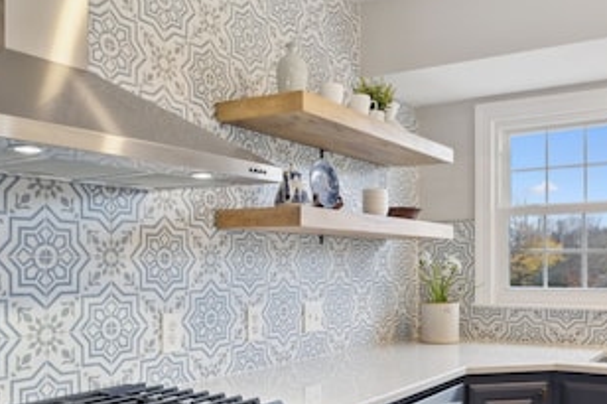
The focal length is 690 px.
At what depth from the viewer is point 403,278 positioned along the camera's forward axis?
11.3 ft

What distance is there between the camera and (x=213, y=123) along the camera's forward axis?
241cm

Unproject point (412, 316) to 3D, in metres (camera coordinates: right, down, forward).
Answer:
(0.57, 0.60, 3.50)

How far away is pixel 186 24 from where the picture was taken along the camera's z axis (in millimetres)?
2330

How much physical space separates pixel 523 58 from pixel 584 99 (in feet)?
1.83

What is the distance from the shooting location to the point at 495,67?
10.1 feet

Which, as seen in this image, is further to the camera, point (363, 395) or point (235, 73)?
point (235, 73)

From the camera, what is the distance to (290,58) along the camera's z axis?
2495 millimetres

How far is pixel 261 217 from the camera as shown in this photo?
88.8 inches

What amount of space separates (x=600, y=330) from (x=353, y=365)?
1.33 m

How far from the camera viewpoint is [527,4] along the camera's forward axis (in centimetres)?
287

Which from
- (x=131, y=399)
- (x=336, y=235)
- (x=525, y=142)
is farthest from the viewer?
(x=525, y=142)

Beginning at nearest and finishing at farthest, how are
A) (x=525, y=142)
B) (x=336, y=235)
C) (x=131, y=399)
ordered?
1. (x=131, y=399)
2. (x=336, y=235)
3. (x=525, y=142)

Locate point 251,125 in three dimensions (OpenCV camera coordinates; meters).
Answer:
(-0.18, -0.26, 2.50)

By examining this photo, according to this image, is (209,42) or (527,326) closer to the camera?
(209,42)

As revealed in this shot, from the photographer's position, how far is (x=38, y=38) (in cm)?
174

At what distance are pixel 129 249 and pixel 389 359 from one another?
3.89 feet

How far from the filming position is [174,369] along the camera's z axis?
2.16m

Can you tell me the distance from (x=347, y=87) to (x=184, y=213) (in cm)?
123

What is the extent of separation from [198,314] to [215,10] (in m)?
1.03

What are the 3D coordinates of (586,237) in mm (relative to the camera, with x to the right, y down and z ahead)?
(1407, 177, 3331)

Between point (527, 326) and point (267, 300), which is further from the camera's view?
point (527, 326)

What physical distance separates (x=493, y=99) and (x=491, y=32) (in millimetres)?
649
